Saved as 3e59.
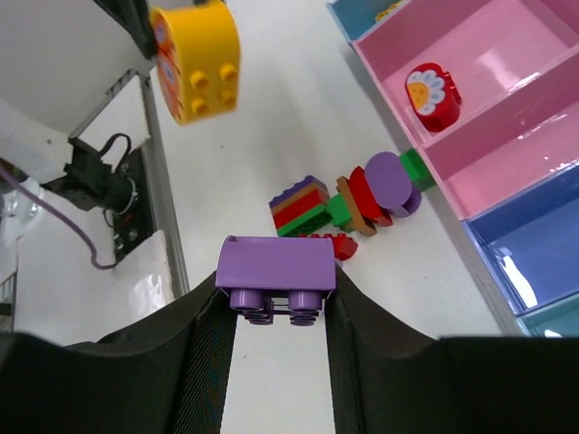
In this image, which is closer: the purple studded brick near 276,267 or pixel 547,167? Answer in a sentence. Measured from the camera, the closer of the purple studded brick near 276,267 and pixel 547,167 is the purple studded brick near 276,267.
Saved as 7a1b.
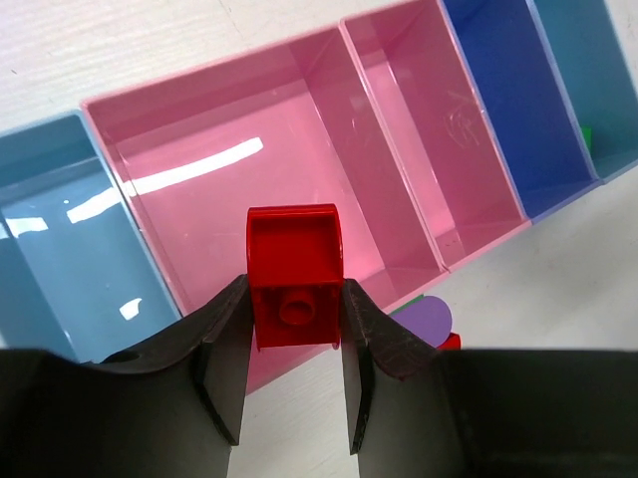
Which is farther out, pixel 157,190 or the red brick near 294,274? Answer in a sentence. Between pixel 157,190 and the red brick near 294,274, the more distant from the lens is pixel 157,190.
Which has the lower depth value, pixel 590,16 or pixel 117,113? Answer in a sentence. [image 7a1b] Comparing how far pixel 590,16 and pixel 117,113 are from the camera, the nearer is pixel 117,113.
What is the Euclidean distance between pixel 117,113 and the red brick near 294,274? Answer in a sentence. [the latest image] The Euclidean distance from pixel 117,113 to the red brick near 294,274 measures 5.8 inches.
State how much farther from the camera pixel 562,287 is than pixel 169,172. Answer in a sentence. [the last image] Behind pixel 169,172, at a greater camera distance, sits pixel 562,287, by 4.1 inches.
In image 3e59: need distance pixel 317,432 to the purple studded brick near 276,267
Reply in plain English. Straight-line distance, pixel 317,432 to the purple studded brick near 276,267: 13.4 inches.
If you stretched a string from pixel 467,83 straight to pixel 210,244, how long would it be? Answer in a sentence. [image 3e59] Pixel 210,244 lies at a distance from pixel 467,83 of about 14.7 inches.
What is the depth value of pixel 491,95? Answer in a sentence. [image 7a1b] As far as I can tell, pixel 491,95 is 13.0 inches from the camera.
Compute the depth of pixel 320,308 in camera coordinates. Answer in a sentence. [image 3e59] In camera coordinates, pixel 320,308 has a depth of 4.0 inches.
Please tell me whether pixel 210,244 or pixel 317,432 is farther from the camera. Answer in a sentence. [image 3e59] Seen from the camera, of pixel 210,244 and pixel 317,432 the further one is pixel 210,244.
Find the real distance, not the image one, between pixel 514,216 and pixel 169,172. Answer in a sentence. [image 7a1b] Pixel 514,216 and pixel 169,172 sit about 9.3 inches from each other.
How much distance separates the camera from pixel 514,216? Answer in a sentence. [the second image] The depth of pixel 514,216 is 10.6 inches.
